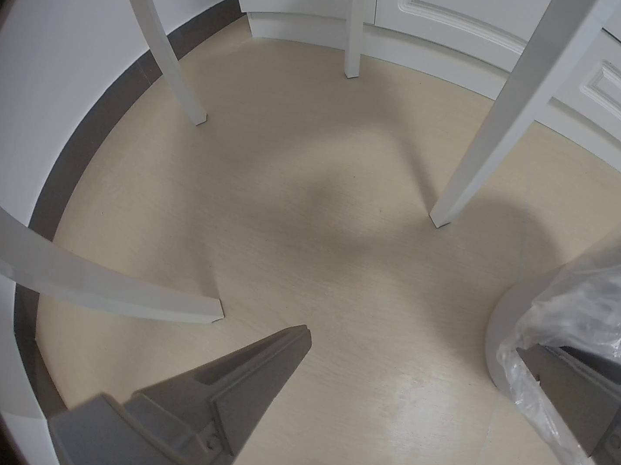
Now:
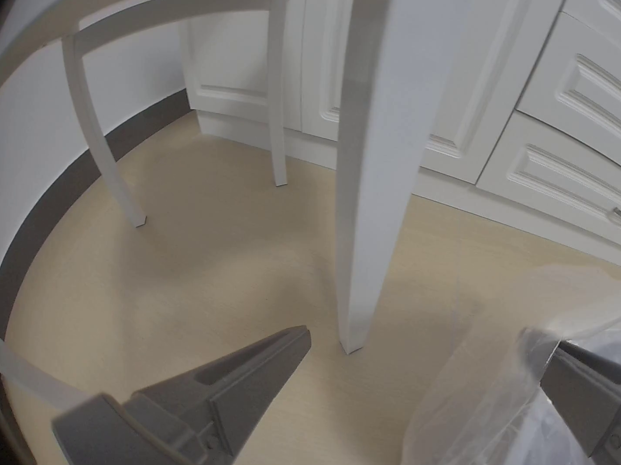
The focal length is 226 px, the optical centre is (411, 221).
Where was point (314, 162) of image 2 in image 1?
[383, 57]
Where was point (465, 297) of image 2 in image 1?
[535, 193]
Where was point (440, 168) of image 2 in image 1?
hidden
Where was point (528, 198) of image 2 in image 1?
[595, 114]
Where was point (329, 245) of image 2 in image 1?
[411, 131]
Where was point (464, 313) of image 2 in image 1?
[535, 206]
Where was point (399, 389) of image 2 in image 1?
[482, 263]
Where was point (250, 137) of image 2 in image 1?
[311, 34]
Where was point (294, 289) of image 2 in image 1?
[382, 168]
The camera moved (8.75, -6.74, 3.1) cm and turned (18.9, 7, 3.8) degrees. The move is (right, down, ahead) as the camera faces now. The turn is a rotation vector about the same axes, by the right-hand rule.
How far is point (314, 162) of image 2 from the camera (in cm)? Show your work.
Match in image 1: (383, 57)
Lens distortion: too large to triangulate
Depth ≈ 51.7 cm
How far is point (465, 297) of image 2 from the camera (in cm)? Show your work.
Match in image 1: (535, 193)
Lens distortion: too large to triangulate
Depth ≈ 38.1 cm
